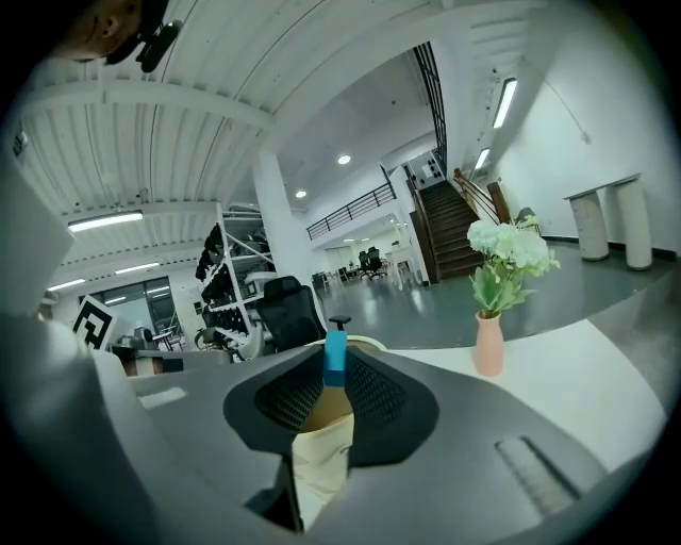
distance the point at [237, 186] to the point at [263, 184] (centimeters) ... 106.5
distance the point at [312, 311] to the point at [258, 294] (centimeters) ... 57.4
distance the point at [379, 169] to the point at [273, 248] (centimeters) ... 529.4
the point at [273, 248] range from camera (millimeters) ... 1524
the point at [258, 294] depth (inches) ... 57.7
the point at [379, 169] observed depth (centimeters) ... 510.8
